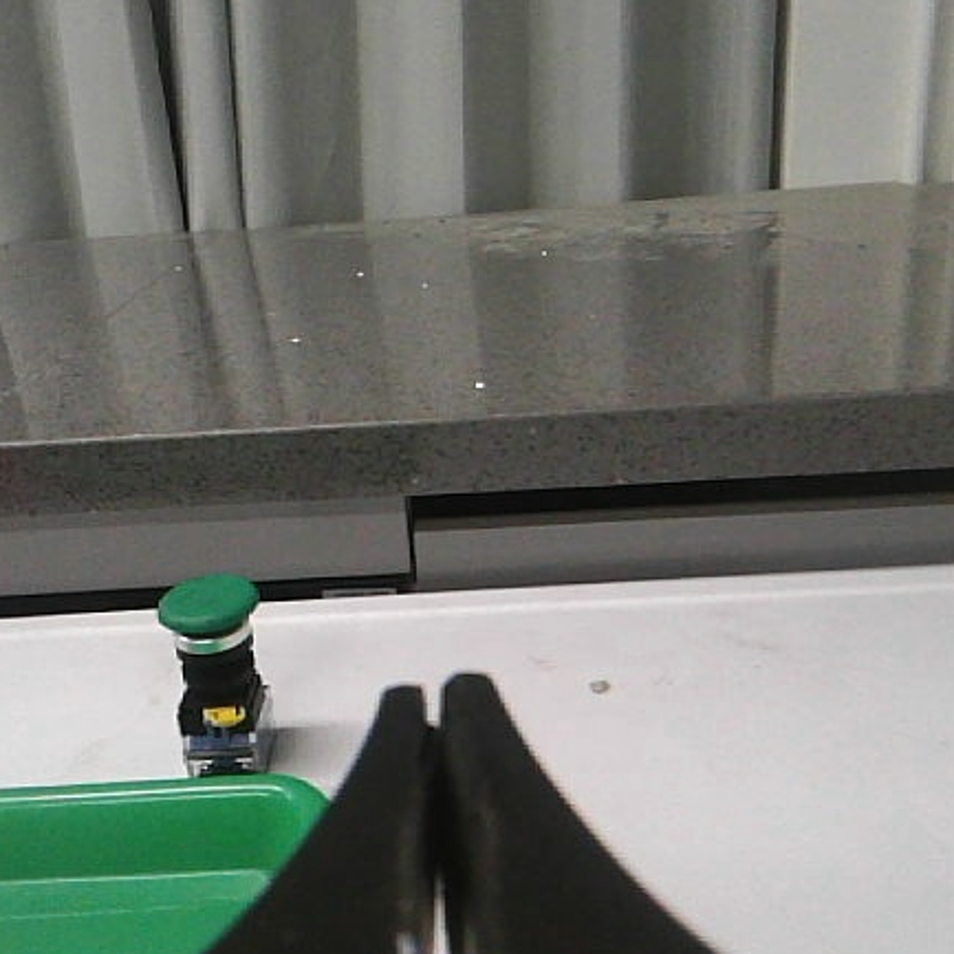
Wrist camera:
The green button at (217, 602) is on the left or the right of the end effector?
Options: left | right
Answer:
left
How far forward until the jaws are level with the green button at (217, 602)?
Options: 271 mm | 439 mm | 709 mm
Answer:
271 mm
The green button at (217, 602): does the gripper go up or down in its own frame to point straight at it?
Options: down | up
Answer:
down
